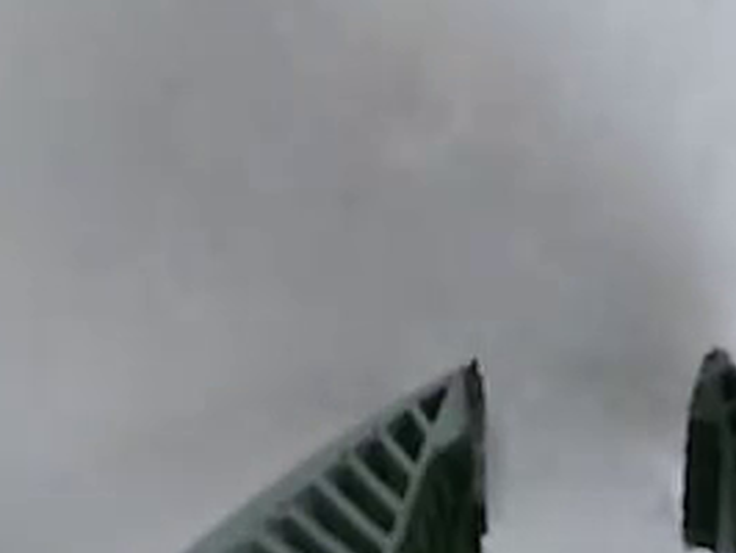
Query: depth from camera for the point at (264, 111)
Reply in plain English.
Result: The z-distance from the camera to the point at (264, 111) is 14.1 cm.
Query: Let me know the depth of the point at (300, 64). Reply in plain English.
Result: The depth at the point at (300, 64) is 13.9 cm.
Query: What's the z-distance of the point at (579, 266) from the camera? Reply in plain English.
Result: The camera sees the point at (579, 266) at a depth of 13.4 cm.
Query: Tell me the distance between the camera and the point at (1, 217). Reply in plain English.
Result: From the look of it, the point at (1, 217) is 15.0 cm from the camera.
